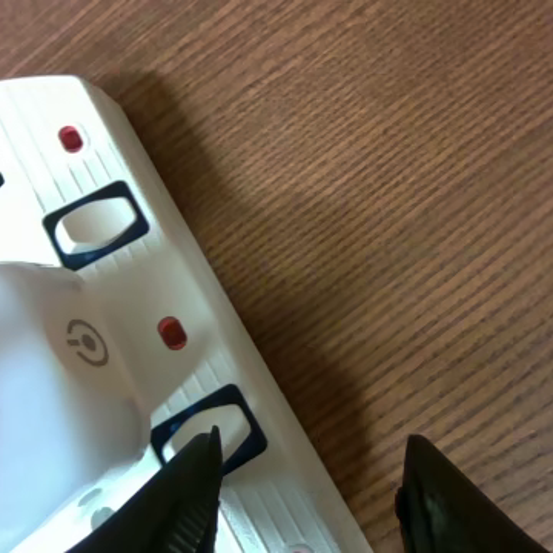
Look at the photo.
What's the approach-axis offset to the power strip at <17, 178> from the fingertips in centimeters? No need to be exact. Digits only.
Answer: 4
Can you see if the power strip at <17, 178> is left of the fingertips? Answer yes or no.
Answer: yes
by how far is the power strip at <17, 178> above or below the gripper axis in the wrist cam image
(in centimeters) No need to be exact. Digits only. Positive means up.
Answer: 4
